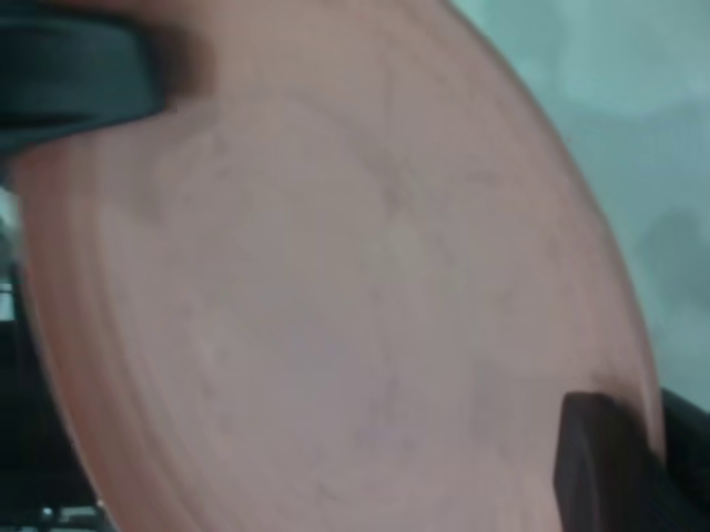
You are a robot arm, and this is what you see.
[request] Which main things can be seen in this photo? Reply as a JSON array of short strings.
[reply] ["pink plate-like object", "dark gripper fingers", "pale blue-green surface", "dark background area"]
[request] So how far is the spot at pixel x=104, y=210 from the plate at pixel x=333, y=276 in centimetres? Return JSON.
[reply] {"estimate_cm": 9.0}
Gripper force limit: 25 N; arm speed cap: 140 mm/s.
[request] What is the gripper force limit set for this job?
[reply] The gripper force limit is 25 N.
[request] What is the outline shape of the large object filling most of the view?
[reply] Rounded, like an oval
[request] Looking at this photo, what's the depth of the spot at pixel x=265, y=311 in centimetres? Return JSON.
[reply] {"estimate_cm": 18.7}
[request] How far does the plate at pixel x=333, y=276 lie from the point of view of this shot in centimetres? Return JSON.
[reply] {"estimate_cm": 16.9}
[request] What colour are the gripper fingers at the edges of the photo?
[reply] Black or very dark
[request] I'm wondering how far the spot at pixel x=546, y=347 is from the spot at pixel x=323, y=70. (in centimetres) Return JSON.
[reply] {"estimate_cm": 7.9}
